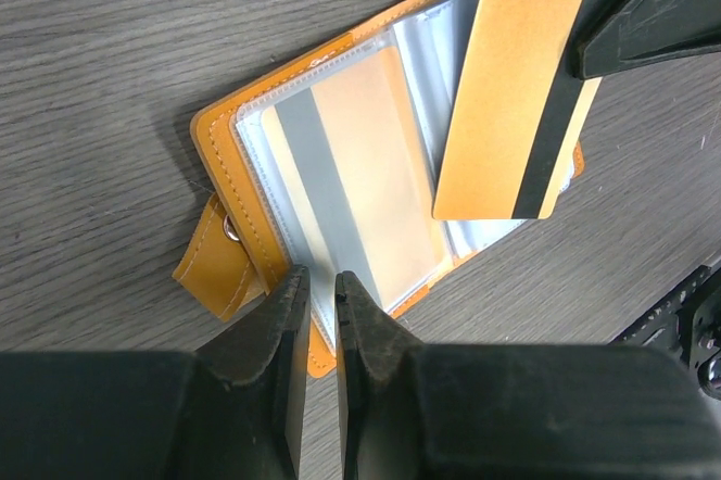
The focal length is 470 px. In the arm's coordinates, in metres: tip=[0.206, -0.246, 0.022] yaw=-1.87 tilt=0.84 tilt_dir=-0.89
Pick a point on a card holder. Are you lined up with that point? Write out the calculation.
Card holder: at (416, 68)
Spot straight below the gripper: (304, 270)
Offset right in the picture ≈ 0.035 m
Offset up in the picture ≈ 0.065 m
Picture right, in the arm's axes = (cos(yaw), sin(yaw)) = (cos(-1.87), sin(-1.87)) = (-0.295, -0.956)
Picture up, in the arm's axes = (-sin(yaw), cos(yaw)) = (0.956, -0.295)
Move = offset right × picture right + offset up × picture up = 0.035 × (-0.295, -0.956) + 0.065 × (0.956, -0.295) = (0.052, -0.053) m
New position = tip + move = (0.206, -0.246) + (0.052, -0.053) = (0.258, -0.299) m
Length of the move = √(0.052² + (-0.053)²) = 0.074 m
Lined up (within 0.02 m)? 0.074 ≥ 0.02, so no
